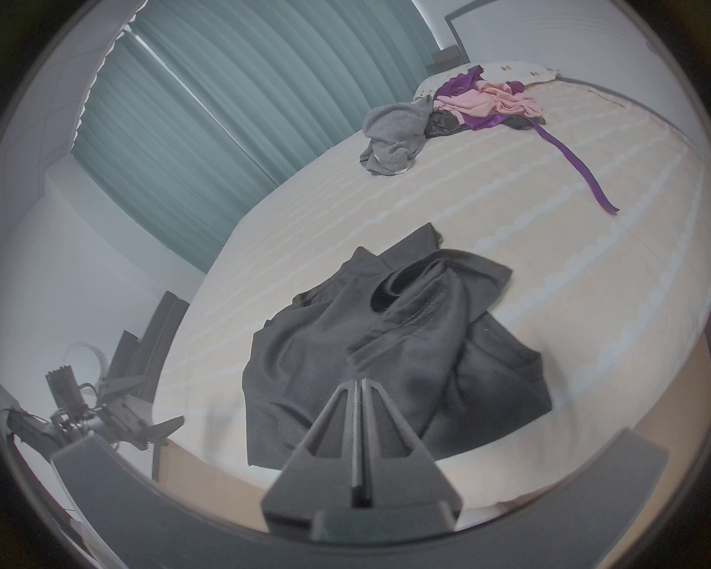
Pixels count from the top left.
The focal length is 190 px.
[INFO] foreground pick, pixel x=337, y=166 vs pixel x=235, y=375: pixel x=235, y=375
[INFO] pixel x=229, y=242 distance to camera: 1057 millimetres
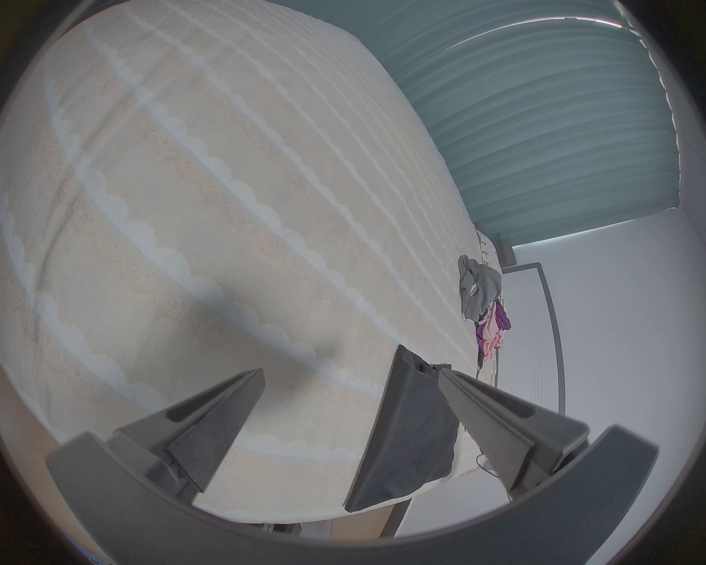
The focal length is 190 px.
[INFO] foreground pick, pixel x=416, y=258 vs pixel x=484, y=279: pixel x=416, y=258
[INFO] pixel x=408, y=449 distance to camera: 202 millimetres
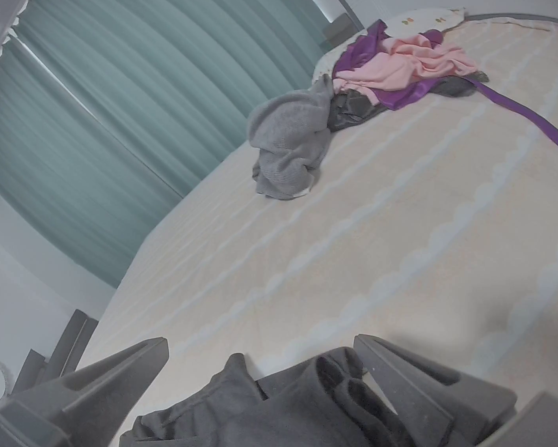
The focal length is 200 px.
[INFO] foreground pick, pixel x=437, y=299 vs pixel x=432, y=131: pixel x=437, y=299
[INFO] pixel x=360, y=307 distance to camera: 135 millimetres
